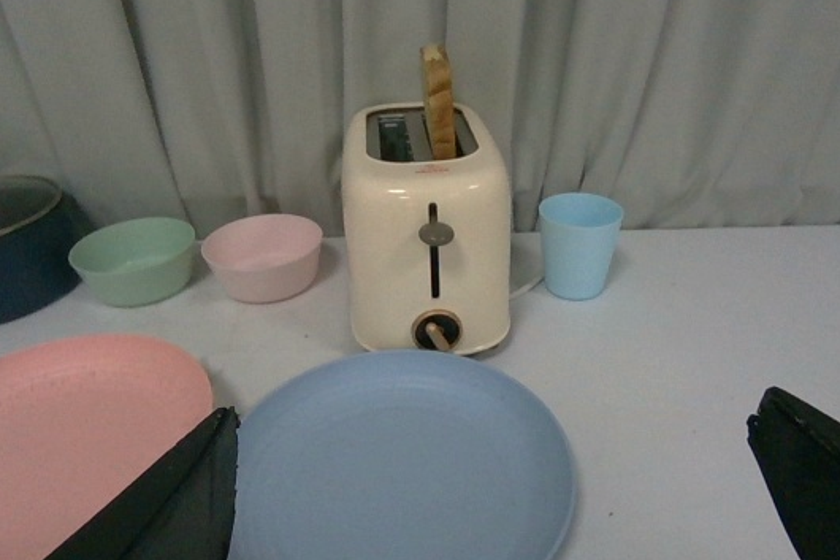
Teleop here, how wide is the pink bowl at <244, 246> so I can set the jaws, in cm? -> About 11.3 centimetres.
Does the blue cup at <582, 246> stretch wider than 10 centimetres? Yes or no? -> No.
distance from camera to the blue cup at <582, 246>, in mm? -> About 571 millimetres.
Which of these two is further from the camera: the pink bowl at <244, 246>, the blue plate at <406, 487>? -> The pink bowl.
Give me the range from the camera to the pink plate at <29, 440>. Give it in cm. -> About 45.0 centimetres.
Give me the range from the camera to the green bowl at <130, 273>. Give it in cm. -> About 58.3 centimetres.
